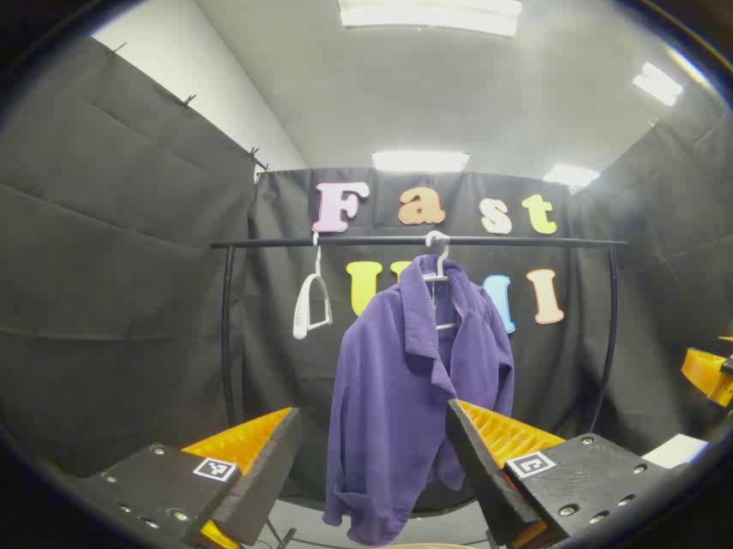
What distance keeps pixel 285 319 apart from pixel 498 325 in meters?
0.845

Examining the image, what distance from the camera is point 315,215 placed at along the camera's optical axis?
4.351ft

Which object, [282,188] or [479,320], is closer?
[479,320]

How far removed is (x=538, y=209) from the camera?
1.187 metres

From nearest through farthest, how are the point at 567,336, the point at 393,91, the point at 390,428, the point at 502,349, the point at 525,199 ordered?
the point at 390,428 → the point at 502,349 → the point at 567,336 → the point at 525,199 → the point at 393,91

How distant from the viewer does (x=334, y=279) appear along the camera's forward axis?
1.171m

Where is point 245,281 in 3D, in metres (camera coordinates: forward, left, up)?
(1.167, 0.552, -0.038)

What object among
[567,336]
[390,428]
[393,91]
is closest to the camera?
[390,428]

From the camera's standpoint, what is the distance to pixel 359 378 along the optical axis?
1.280 feet

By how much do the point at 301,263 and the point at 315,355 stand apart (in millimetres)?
451

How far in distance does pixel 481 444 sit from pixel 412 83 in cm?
308.4

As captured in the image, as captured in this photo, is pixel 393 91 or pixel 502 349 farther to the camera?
pixel 393 91

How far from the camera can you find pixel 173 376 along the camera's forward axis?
30.25 inches

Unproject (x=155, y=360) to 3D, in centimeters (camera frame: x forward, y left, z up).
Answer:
(70.8, 74.1, -35.0)

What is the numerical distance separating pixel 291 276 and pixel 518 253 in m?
1.004

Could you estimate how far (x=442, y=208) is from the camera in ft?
4.371

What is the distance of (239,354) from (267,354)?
130 millimetres

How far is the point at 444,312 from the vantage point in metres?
0.523

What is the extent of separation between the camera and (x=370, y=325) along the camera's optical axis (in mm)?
403

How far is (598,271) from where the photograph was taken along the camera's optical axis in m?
0.959

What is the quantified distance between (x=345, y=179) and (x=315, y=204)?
233mm

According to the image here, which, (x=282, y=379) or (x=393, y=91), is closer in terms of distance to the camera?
(x=282, y=379)

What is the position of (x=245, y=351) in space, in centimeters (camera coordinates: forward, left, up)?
(108.5, 53.3, -39.1)
